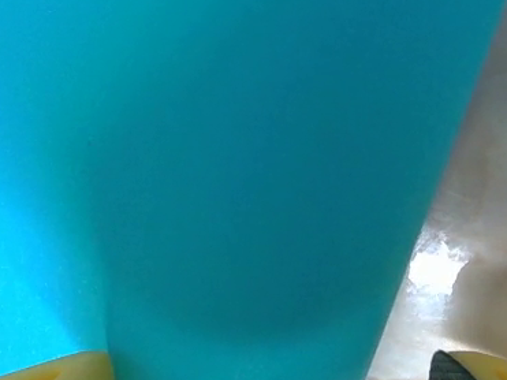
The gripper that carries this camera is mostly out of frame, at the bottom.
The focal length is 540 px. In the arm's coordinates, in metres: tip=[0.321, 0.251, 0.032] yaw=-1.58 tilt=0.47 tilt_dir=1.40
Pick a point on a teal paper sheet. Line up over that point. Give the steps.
Teal paper sheet: at (224, 38)
Spot straight below the gripper: (315, 323)
Gap right in the picture ≈ -0.018 m
Gap up in the picture ≈ 0.055 m
Picture right, in the arm's axes = (cos(yaw), sin(yaw)) = (cos(-1.58), sin(-1.58)) = (-0.009, -1.000)
Picture up, in the arm's axes = (-sin(yaw), cos(yaw)) = (1.000, -0.009)
Move = gap right * picture right + gap up * picture up = -0.018 * (-0.009, -1.000) + 0.055 * (1.000, -0.009) = (0.055, 0.018) m
Target = tip + move = (0.321, 0.251) + (0.055, 0.018) = (0.376, 0.269) m
Length of the move = sqrt(0.055^2 + 0.018^2) = 0.058 m
Lined up already (within 0.02 m)? 0.058 >= 0.02, so no
